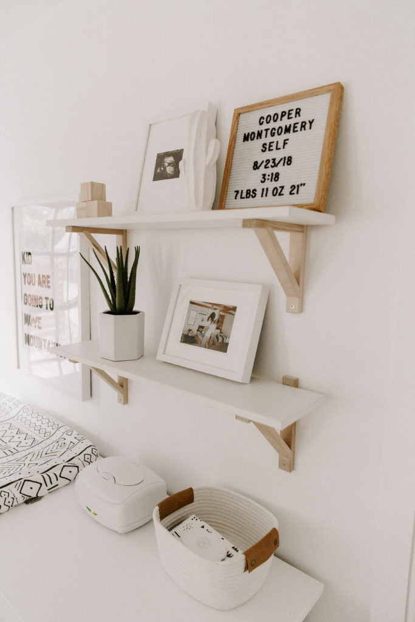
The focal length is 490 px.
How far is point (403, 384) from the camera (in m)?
0.930
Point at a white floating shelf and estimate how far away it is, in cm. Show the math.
Pixel: (200, 217)
Edges: (46, 223), (332, 215)
Span in pixels = sqrt((332 - 46)^2 + (223 - 215)^2) = 286 px
Actual span: about 57.5 cm
Depth = focal length * actual span / span in pixels = 490 * 57.5 / 286 = 98.5 cm
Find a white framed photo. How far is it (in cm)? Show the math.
Pixel: (214, 327)
Edges: (158, 351), (265, 306)
Span in pixels = sqrt((265 - 158)^2 + (351 - 306)^2) = 116 px
Actual span: about 27.8 cm
Depth = focal length * actual span / span in pixels = 490 * 27.8 / 116 = 117.4 cm
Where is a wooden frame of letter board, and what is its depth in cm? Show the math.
Pixel: (325, 149)
Edges: (217, 206), (342, 97)
Span in pixels = sqrt((342 - 217)^2 + (206 - 97)^2) = 166 px
Actual span: about 32.7 cm
Depth = focal length * actual span / span in pixels = 490 * 32.7 / 166 = 96.5 cm
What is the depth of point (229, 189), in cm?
111.6
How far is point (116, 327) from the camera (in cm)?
123.2
